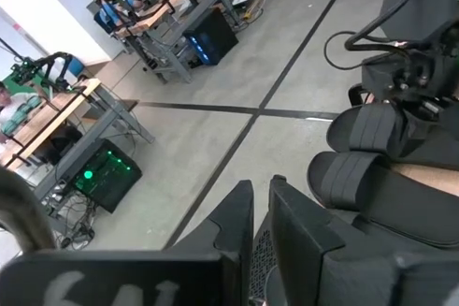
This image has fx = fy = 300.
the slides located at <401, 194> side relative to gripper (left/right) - Right
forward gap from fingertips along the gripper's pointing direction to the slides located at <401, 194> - 290 mm
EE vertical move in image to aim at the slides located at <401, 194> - Down
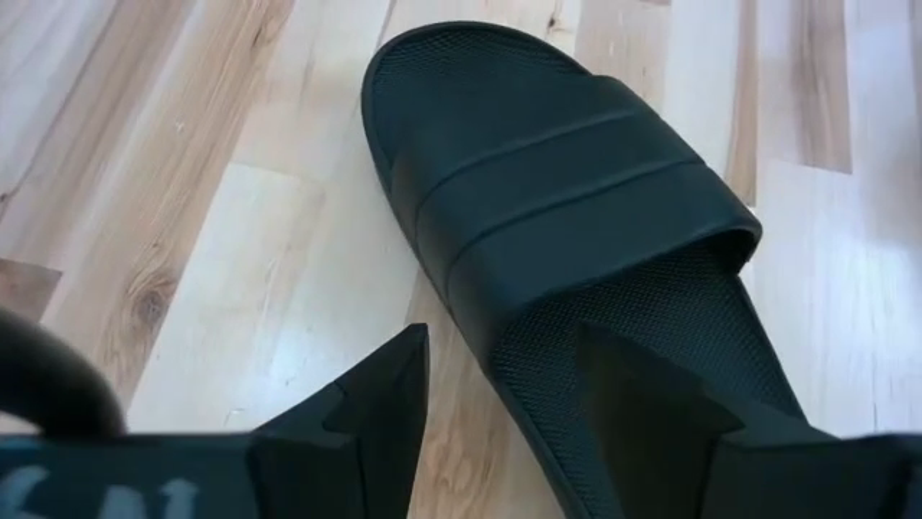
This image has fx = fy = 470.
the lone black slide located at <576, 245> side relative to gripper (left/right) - Right
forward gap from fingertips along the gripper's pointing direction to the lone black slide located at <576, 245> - 25 mm
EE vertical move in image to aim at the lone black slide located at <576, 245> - Up
